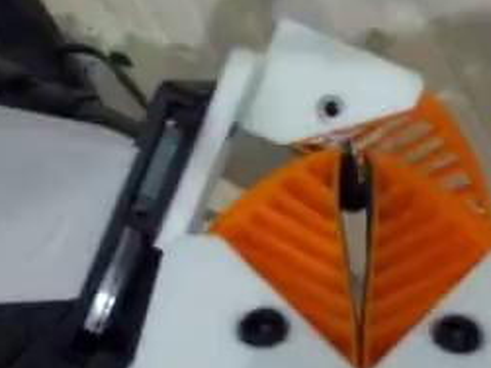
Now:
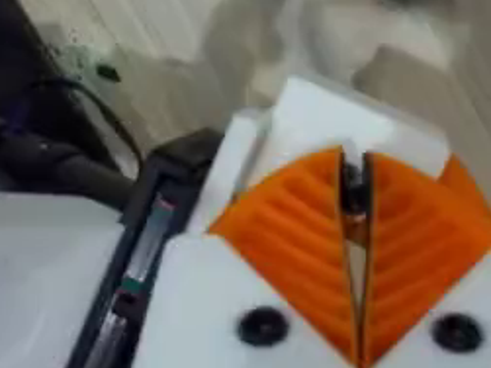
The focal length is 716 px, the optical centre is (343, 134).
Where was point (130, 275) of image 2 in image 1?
[144, 192]
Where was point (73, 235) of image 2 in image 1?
[93, 147]
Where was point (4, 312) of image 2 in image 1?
[33, 207]
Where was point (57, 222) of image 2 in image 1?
[79, 135]
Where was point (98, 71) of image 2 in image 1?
[110, 58]
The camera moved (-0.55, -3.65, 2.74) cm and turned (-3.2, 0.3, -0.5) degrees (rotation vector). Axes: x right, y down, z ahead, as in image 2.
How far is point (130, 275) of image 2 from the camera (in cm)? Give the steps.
Same point in image 1: (144, 192)
Lens distortion: small
Without the rotation = (144, 192) rotated by (3.2, -0.3, 0.5) degrees = (140, 150)
Disparity in y = 150 - 275 = -125 px
Pixels from centre = 150 - 134 = 16 px
Depth = (focal length · move down - pixels from centre · move ahead) / disparity = (716 · (-3.65) - 16 · 2.74) / (-125) = (-2613.4 - 43.84) / (-125) = -2657.24 / (-125) = 21.3 cm
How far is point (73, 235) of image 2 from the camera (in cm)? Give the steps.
Same point in image 1: (93, 147)
Lens distortion: small
Without the rotation = (93, 147) rotated by (3.2, -0.3, 0.5) degrees = (89, 105)
Disparity in y = 105 - 235 = -130 px
Pixels from centre = 105 - 134 = -29 px
Depth = (focal length · move down - pixels from centre · move ahead) / disparity = (716 · (-3.65) - (-29) · 2.74) / (-130) = (-2613.4 - (-79.46)) / (-130) = -2533.94 / (-130) = 19.5 cm
